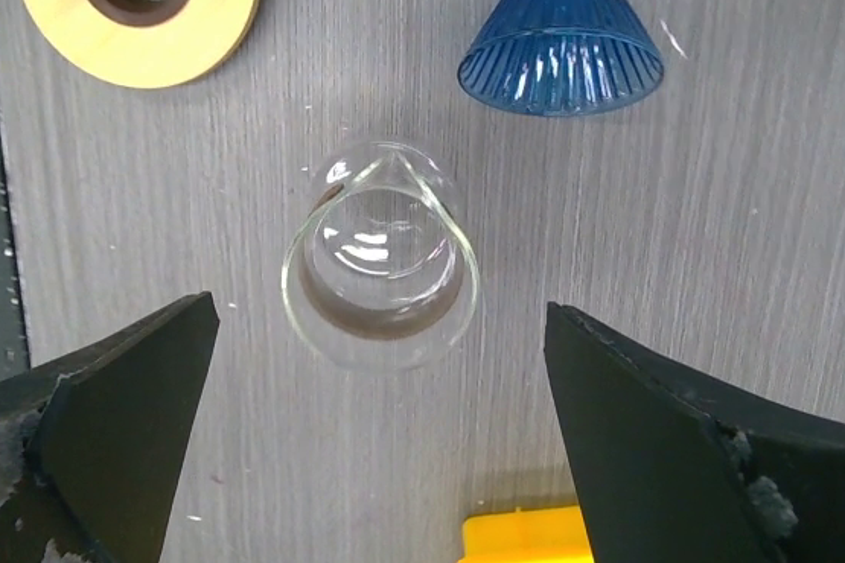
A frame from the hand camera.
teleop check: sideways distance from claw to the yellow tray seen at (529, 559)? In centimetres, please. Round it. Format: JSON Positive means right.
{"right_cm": 8}
